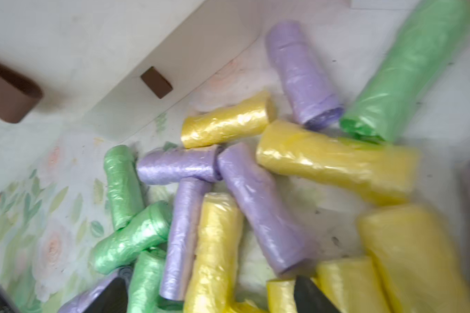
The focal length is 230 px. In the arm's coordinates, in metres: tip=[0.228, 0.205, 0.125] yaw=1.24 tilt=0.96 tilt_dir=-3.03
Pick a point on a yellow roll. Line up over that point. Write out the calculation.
Yellow roll: at (406, 241)
Going straight down, the gripper lands at: (275, 271)
Gap right in the image ≈ 0.079 m
Gap up in the image ≈ 0.017 m
Image right, in the arm's axes = (cos(yaw), sin(yaw)) = (cos(1.24), sin(1.24)) = (0.325, 0.946)
Image up, in the arm's axes = (-sin(yaw), cos(yaw)) = (-0.946, 0.325)
Move = gap right × image right + gap up × image up = 0.079 × (0.325, 0.946) + 0.017 × (-0.946, 0.325) = (0.010, 0.080) m
New position = tip + move = (0.228, 0.205) + (0.010, 0.080) = (0.238, 0.285) m
Distance to move = √(0.010² + 0.080²) = 0.081 m
Lined up before moving (within 0.02 m)? 0.081 ≥ 0.02, so no
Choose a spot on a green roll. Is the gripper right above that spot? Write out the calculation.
Green roll: at (436, 27)
Going straight down, the gripper lands at: (275, 271)
Gap right in the image ≈ 0.124 m
Gap up in the image ≈ 0.145 m
Image right, in the arm's axes = (cos(yaw), sin(yaw)) = (cos(1.24), sin(1.24)) = (0.325, 0.946)
Image up, in the arm's axes = (-sin(yaw), cos(yaw)) = (-0.946, 0.325)
Move = gap right × image right + gap up × image up = 0.124 × (0.325, 0.946) + 0.145 × (-0.946, 0.325) = (-0.097, 0.164) m
New position = tip + move = (0.228, 0.205) + (-0.097, 0.164) = (0.131, 0.369) m
Distance to move = √((-0.097)² + 0.164²) = 0.191 m
Lined up (within 0.02 m)? 0.191 ≥ 0.02, so no
